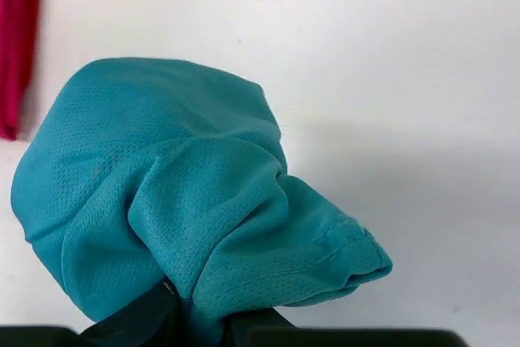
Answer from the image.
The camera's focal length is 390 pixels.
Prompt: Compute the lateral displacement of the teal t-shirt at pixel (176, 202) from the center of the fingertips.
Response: 0.006 meters to the left.

